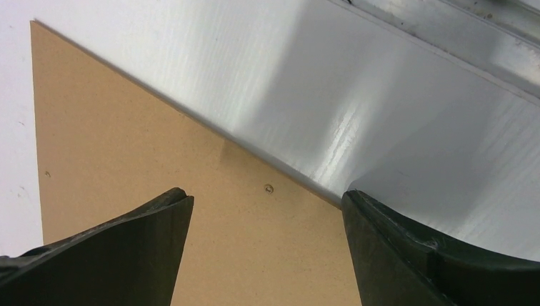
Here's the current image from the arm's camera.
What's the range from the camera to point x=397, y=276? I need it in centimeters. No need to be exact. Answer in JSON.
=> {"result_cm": 9}
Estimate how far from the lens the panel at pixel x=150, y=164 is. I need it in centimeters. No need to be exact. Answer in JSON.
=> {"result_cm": 20}
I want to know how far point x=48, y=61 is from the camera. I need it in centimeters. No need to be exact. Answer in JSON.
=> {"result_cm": 21}
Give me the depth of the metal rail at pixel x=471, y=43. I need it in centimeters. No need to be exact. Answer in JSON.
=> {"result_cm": 11}
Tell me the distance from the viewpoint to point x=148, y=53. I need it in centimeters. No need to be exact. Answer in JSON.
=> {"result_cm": 17}
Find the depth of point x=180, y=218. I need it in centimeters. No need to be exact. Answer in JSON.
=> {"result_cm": 13}
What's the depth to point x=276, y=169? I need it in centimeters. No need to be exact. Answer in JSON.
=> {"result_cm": 16}
